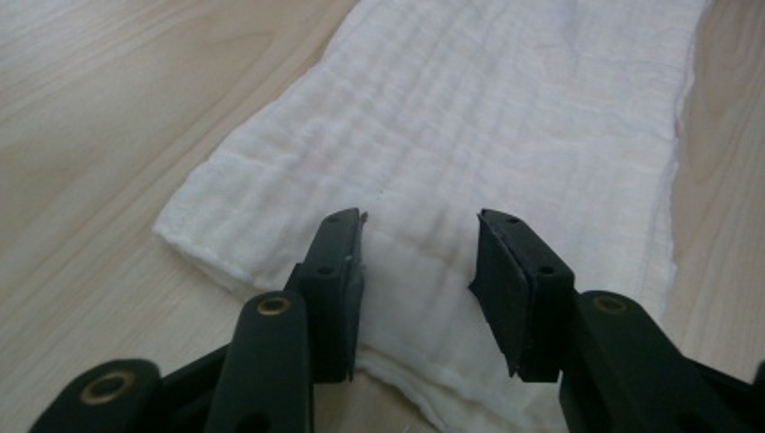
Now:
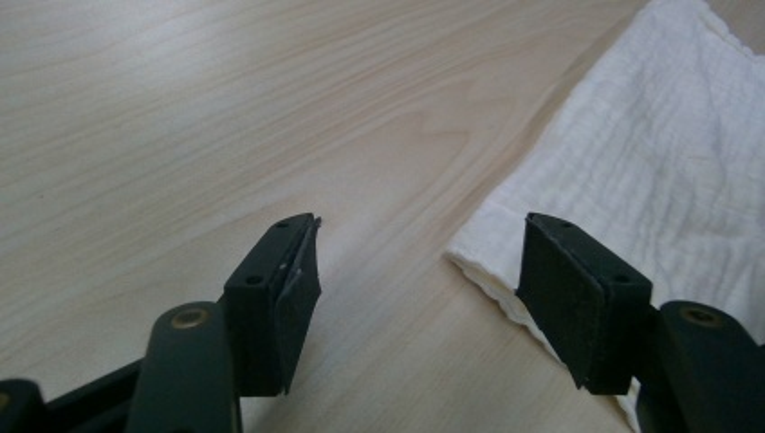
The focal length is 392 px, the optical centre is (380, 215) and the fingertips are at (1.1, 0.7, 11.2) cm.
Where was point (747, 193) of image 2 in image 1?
[603, 82]
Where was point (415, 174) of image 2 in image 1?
[197, 92]
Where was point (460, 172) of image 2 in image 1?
[259, 82]
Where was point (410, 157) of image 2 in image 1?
[190, 73]
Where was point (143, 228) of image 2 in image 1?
out of view
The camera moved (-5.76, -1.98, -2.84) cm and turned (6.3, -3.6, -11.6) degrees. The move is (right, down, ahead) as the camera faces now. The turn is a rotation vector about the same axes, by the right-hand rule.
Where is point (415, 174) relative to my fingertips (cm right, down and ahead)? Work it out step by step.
In image 1: (197, 92)
Lens distortion: small
Without the rotation = (197, 92) rotated by (-6.3, 3.6, 11.6) degrees = (254, 110)
Disparity in x = 254 − 415 = -161 px
Pixels from centre = 254 − 380 = -126 px
Depth = (focal length × move right − pixels from centre × move ahead) / disparity = (392 × (-5.76) − (-126) × (-2.84)) / (-161) = (-2257.92 − 357.84) / (-161) = -2615.76 / (-161) = 16.2 cm
Right of the camera = (x − centre x) × depth / focal length = (415 − 380) × 16.2 / 392 = 1.4 cm
Down from the camera = (y − centre y) × depth / focal length = (174 − 215) × 16.2 / 392 = -1.7 cm
From the fingertips = (right, down, depth) − fingertips = (1.4, -1.7, 16.2) − (1.1, 0.7, 11.2) = (0.3, -2.4, 5.0) cm
Between the fingers? no
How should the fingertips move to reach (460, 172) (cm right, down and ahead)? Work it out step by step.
In image 1: (259, 82)
Lens distortion: small
Without the rotation = (259, 82) rotated by (-6.3, 3.6, 11.6) degrees = (312, 112)
Disparity in x = 312 − 460 = -148 px
Pixels from centre = 312 − 380 = -68 px
Depth = (focal length × move right − pixels from centre × move ahead) / disparity = (392 × (-5.76) − (-68) × (-2.84)) / (-148) = (-2257.92 − 193.12) / (-148) = -2451.04 / (-148) = 16.6 cm
Right of the camera = (x − centre x) × depth / focal length = (460 − 380) × 16.6 / 392 = 3.4 cm
Down from the camera = (y − centre y) × depth / focal length = (172 − 215) × 16.6 / 392 = -1.8 cm
From the fingertips = (right, down, depth) − fingertips = (3.4, -1.8, 16.6) − (1.1, 0.7, 11.2) = (2.3, -2.5, 5.4) cm
Between the fingers? no
